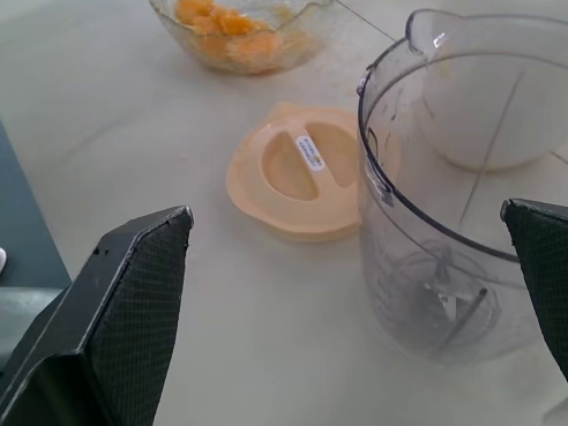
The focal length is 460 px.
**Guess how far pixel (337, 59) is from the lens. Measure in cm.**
Approximately 45.0cm.

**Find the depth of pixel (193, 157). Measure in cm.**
Maybe 39.5cm.

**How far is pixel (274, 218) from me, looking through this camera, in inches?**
The depth is 13.3in.

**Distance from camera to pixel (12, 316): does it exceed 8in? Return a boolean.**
True

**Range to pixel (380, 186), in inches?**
Maybe 6.0in.

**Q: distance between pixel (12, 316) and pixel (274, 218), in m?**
approx 0.302m

